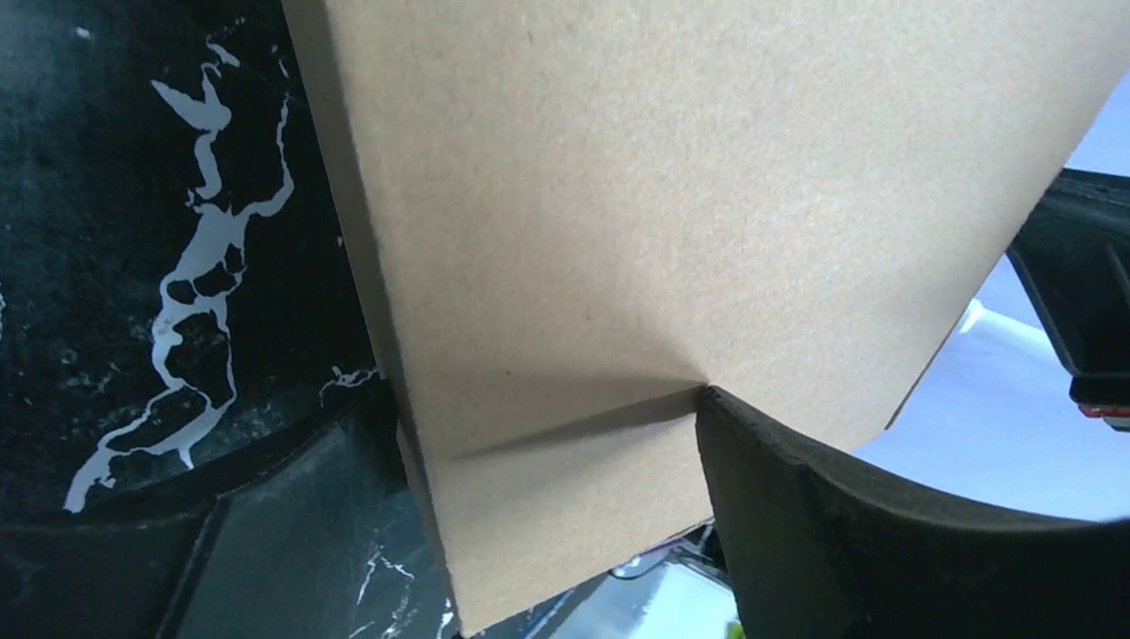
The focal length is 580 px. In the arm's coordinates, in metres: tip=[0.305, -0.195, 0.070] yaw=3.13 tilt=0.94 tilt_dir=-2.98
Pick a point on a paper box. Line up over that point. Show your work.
Paper box: at (676, 196)
Going straight down, the gripper lands at: (545, 393)
Error right in the image ≈ 0.008 m
Error up in the image ≈ 0.062 m
Image right, in the arm's axes = (cos(yaw), sin(yaw)) = (cos(3.13), sin(3.13)) = (-1.000, 0.012)
Image up, in the arm's axes = (-sin(yaw), cos(yaw)) = (-0.012, -1.000)
Move = error right × image right + error up × image up = 0.008 × (-1.000, 0.012) + 0.062 × (-0.012, -1.000) = (-0.009, -0.062) m
Goal = tip + move = (0.305, -0.195) + (-0.009, -0.062) = (0.296, -0.257) m
Distance to move = √((-0.009)² + (-0.062)²) = 0.063 m
Lined up before moving (within 0.02 m)? 0.063 ≥ 0.02, so no
